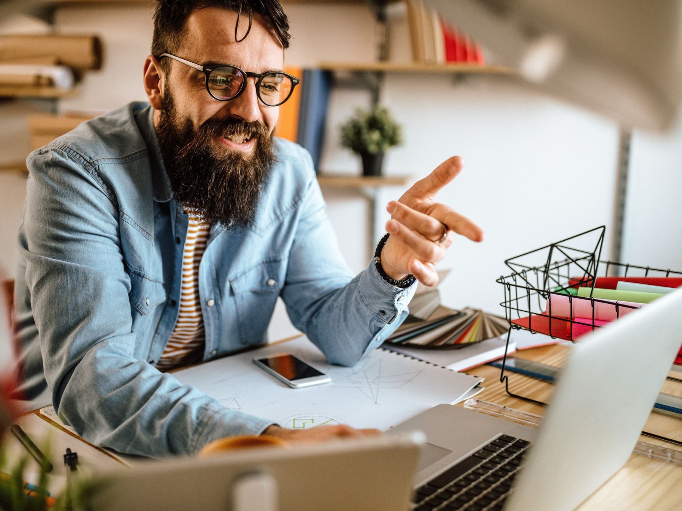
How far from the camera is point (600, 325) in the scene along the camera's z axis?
85cm

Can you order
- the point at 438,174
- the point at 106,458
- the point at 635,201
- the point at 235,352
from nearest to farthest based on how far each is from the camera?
the point at 106,458
the point at 438,174
the point at 235,352
the point at 635,201

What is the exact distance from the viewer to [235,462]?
0.38 m

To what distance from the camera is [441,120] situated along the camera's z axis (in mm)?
2379

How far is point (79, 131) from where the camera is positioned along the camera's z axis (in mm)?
1107

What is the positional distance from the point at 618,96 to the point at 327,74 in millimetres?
2238

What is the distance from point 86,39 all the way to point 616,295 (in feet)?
8.57

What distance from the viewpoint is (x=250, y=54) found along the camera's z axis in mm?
1103

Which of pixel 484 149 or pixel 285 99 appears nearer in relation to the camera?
pixel 285 99

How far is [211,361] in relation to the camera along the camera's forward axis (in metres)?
1.06

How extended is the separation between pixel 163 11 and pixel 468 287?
165cm

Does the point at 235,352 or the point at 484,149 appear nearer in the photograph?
the point at 235,352

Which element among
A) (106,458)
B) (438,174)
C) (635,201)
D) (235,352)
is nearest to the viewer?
(106,458)

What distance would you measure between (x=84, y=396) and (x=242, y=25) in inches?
27.6

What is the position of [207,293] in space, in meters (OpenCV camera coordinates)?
(-0.27, 0.08, 1.19)

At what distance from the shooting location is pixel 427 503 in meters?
0.61

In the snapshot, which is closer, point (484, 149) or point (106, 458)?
point (106, 458)

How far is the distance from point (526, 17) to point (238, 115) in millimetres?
953

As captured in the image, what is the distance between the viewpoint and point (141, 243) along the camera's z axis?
107cm

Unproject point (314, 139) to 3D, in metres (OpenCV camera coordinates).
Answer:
(-0.11, -0.47, 2.40)

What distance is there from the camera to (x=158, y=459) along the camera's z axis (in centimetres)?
76

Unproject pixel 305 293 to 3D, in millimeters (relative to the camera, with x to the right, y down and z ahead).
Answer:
(-77, 82, 1265)

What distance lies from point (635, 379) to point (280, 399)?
512mm
